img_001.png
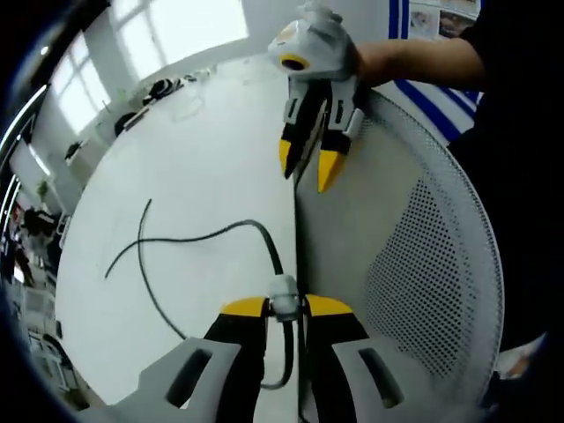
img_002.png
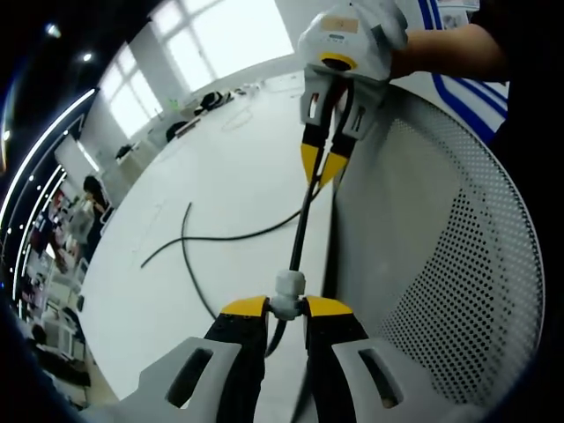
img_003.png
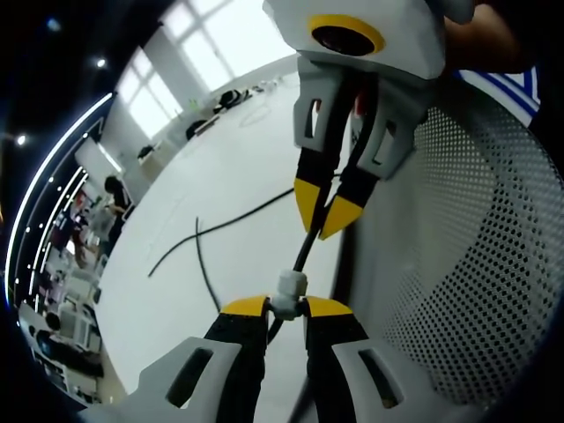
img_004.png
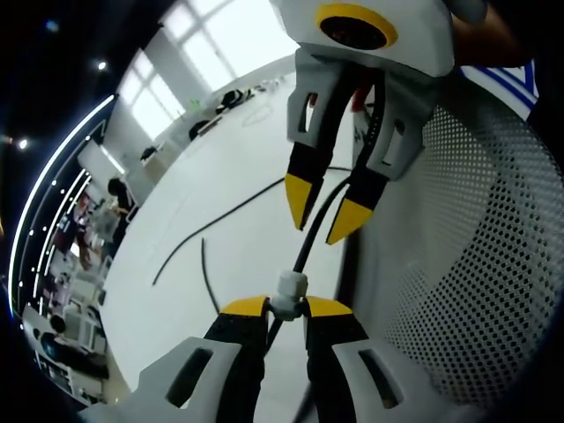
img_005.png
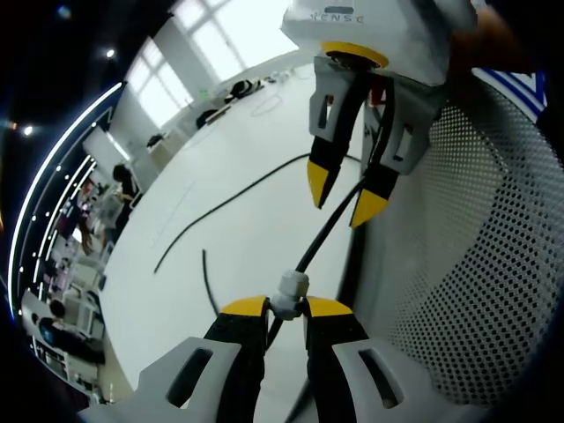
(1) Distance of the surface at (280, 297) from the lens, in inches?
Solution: 4.0 inches
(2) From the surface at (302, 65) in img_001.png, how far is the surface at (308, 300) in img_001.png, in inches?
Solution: 7.7 inches
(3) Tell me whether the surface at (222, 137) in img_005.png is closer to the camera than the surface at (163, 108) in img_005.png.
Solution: Yes
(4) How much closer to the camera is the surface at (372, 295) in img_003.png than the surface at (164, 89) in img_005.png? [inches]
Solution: 77.1 inches
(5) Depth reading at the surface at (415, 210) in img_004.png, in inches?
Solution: 9.4 inches
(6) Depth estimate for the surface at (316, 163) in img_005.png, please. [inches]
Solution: 5.6 inches
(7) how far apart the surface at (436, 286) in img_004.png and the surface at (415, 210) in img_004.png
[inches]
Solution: 4.9 inches
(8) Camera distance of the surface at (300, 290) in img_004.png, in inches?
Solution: 4.4 inches
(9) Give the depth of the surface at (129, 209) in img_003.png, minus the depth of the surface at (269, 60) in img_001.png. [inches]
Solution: 21.6 inches
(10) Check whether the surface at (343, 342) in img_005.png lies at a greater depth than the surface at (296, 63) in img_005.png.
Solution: No
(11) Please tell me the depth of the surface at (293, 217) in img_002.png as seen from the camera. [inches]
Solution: 14.1 inches
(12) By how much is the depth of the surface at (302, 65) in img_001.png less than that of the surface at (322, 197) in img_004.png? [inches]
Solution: 8.1 inches
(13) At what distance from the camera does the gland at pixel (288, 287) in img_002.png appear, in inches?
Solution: 4.3 inches
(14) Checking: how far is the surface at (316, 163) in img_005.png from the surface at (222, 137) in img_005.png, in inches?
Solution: 31.5 inches
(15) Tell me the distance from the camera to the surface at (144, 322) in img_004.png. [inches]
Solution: 13.1 inches
